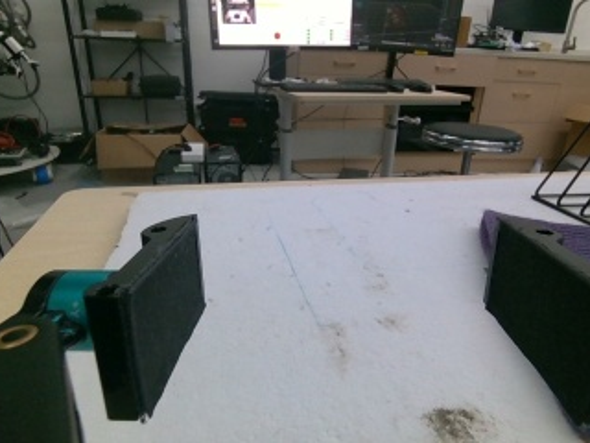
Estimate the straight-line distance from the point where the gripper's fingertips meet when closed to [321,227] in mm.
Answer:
256

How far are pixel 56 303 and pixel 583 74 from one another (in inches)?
140.04

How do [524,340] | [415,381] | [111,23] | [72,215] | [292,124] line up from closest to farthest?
[524,340] → [415,381] → [72,215] → [292,124] → [111,23]

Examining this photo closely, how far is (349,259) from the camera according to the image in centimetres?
31.4

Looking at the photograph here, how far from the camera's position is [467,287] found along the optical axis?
280 mm

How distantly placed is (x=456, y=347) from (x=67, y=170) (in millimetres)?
2996

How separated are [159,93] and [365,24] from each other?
1533mm

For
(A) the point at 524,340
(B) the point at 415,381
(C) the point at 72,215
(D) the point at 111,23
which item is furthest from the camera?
(D) the point at 111,23

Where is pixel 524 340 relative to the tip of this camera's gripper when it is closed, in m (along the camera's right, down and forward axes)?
(0.037, 0.018, -0.029)

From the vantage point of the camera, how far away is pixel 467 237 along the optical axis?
357 millimetres

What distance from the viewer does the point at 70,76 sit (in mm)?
2809

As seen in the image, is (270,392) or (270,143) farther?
(270,143)

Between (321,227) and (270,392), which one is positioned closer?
(270,392)

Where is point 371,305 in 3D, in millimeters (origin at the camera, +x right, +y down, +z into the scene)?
(50, 54, 258)

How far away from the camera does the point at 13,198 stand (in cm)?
221.6

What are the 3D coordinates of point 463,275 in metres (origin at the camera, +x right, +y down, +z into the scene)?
(0.126, 0.041, 0.294)

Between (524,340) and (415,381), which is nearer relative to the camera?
(524,340)

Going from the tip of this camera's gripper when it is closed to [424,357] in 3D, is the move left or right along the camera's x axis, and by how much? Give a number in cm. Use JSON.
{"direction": "right", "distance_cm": 5.8}

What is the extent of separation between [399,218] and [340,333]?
189mm

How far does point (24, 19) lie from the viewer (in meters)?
2.618

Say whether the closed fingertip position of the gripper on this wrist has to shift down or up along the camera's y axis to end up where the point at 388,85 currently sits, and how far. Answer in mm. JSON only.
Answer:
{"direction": "up", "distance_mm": 598}

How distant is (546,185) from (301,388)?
18.56 inches

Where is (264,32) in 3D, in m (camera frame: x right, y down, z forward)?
(-0.123, -0.774, 1.636)

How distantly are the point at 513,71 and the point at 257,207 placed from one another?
2894 millimetres

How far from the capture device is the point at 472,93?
2728 mm

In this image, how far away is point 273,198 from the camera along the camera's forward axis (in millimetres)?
437

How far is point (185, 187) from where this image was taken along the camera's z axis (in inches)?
18.52
